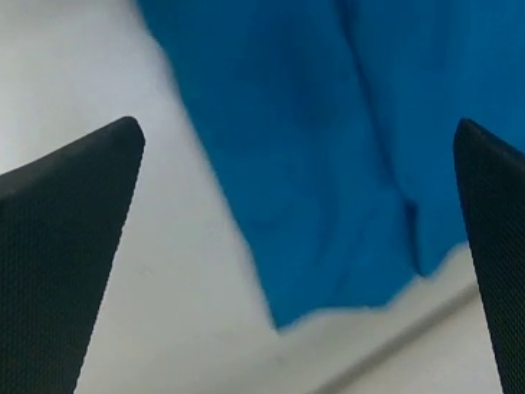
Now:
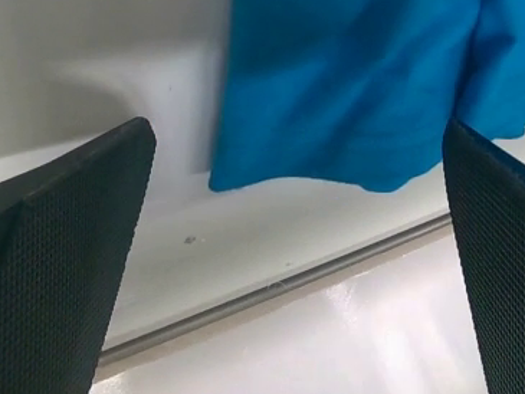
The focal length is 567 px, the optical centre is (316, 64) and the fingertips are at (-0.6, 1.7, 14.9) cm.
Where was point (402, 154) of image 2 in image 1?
[391, 274]
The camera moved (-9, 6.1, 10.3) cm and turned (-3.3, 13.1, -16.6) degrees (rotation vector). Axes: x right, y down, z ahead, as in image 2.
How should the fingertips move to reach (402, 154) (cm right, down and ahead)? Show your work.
Match in image 1: (391, 274)
Lens distortion: small
Corrected for the turn = (391, 274) rotated by (3.3, -13.1, 16.6) degrees = (205, 233)
Shift in x = 205 - 402 = -197 px
Pixels from centre = 205 - 316 = -111 px
Depth = (focal length · move right - pixels from centre · move ahead) / shift = (567 · (-9) - (-111) · 10.3) / (-197) = (-5103 - (-1143.3)) / (-197) = -3959.7 / (-197) = 20.1 cm
Right of the camera = (x - centre x) · depth / focal length = (402 - 316) · 20.1 / 567 = 3.0 cm
Down from the camera = (y - centre y) · depth / focal length = (154 - 64) · 20.1 / 567 = 3.2 cm
From the fingertips = (right, down, depth) - fingertips = (3.0, 3.2, 20.1) - (-0.6, 1.7, 14.9) = (3.6, 1.5, 5.2) cm
Would the fingertips close on that exact spot? no
